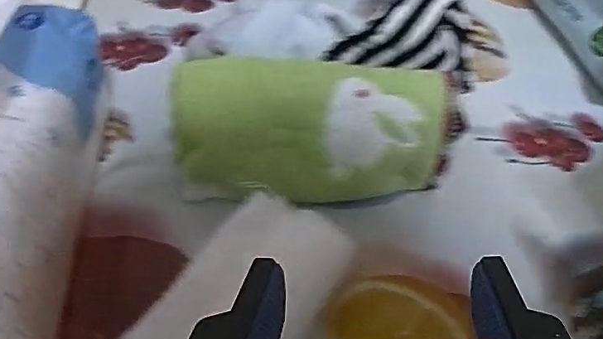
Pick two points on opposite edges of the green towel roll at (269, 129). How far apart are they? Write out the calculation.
True size ≈ 10.6 cm
Endpoints: (171, 121), (447, 144)
Size in pixels = √((447 − 171)² + (144 − 121)²) = 277 px
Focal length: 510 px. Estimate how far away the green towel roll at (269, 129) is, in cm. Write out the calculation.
Distance from the camera = focal length × true size / size in pixels = 510 × 10.6 / 277 = 19.5 cm
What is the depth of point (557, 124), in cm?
27.8
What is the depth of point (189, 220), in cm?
19.6
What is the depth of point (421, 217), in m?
0.216
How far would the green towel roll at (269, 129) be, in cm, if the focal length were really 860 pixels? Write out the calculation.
Distance from the camera = focal length × true size / size in pixels = 860 × 10.6 / 277 = 32.9 cm
